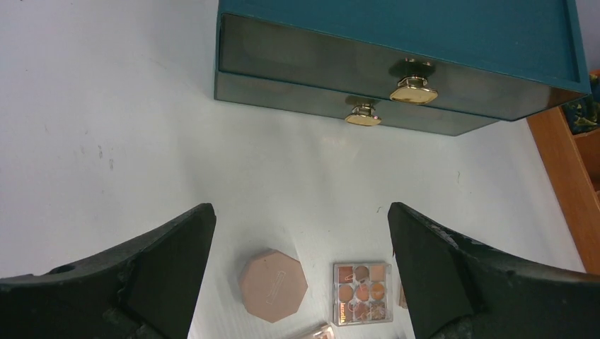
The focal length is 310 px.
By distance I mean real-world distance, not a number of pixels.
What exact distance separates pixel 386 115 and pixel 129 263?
324 millimetres

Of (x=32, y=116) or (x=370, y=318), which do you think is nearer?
(x=32, y=116)

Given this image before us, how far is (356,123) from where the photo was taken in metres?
0.35

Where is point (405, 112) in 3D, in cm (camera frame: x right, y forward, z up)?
(11.2, 34.2, 6.5)

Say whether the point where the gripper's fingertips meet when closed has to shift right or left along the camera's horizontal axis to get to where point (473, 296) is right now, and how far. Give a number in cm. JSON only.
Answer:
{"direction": "right", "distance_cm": 4.4}

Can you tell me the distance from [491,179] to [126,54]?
1.621 ft

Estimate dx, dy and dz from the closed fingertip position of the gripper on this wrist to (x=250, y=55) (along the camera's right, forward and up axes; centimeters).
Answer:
(-3.9, 7.9, 10.5)

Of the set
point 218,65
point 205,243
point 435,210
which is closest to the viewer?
point 205,243

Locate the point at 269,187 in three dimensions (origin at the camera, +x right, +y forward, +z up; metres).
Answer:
(-0.040, 0.341, -0.019)

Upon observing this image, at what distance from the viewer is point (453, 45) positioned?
0.24 meters

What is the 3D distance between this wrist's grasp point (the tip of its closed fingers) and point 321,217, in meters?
0.21

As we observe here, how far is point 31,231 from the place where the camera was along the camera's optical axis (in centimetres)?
27.0

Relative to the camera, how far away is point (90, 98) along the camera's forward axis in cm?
30.2

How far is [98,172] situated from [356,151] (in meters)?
0.28

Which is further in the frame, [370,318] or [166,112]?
[370,318]

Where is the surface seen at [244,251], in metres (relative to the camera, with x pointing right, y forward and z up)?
(-0.064, 0.322, -0.085)

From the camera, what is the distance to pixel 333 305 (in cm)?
33.8

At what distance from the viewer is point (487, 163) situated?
0.44 meters

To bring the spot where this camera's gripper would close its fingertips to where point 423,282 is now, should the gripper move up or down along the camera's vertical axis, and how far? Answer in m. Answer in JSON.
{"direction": "down", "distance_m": 0.021}

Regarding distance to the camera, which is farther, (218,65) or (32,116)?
(32,116)

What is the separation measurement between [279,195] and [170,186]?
0.12 metres

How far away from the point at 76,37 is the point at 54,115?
0.09m

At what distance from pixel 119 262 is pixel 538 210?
55.5 cm

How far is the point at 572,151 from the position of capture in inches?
17.20

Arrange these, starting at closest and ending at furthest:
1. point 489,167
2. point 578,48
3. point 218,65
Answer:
1. point 218,65
2. point 578,48
3. point 489,167

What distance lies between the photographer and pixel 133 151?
0.31 metres

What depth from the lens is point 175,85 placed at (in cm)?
33.0
